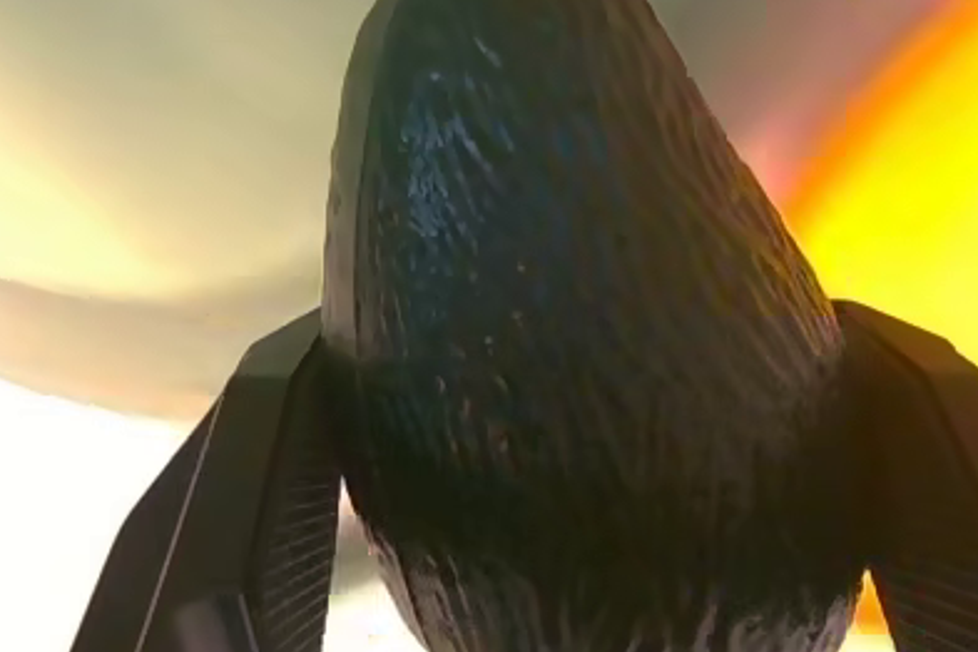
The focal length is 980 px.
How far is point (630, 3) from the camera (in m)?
0.097
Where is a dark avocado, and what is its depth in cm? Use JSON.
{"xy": [581, 327], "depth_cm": 8.9}
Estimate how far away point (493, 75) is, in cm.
9.0
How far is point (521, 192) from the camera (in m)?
0.089
